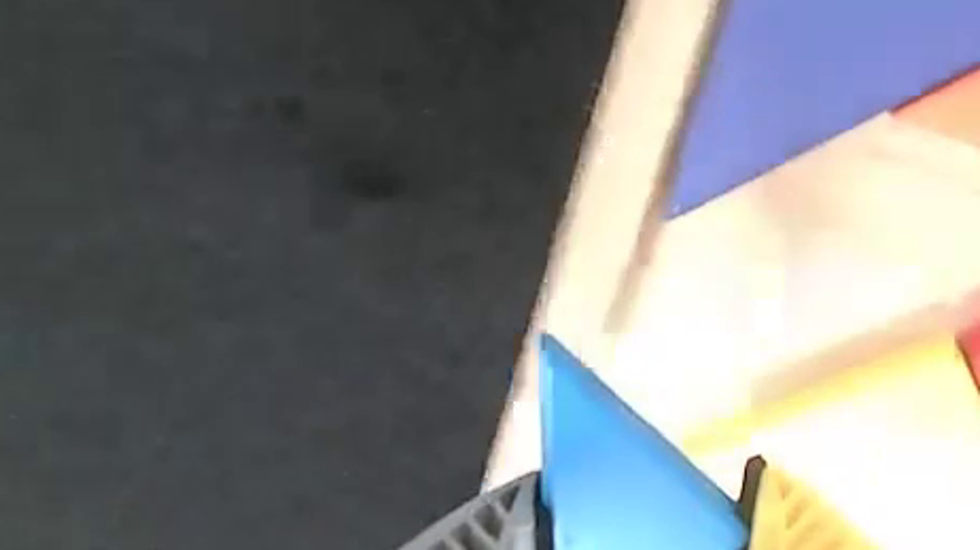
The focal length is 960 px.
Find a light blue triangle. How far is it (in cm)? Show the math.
Position in the image: (641, 525)
Opposite edges: (552, 523), (739, 520)
Size in pixels = sqrt((739 - 552)**2 + (523 - 520)**2) = 187 px
Actual size ~ 2.3 cm
Distance = focal length * actual size / size in pixels = 960 * 2.3 / 187 = 11.8 cm
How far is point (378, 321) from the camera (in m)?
0.150
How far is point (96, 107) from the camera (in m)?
0.145
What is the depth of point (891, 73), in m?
0.129
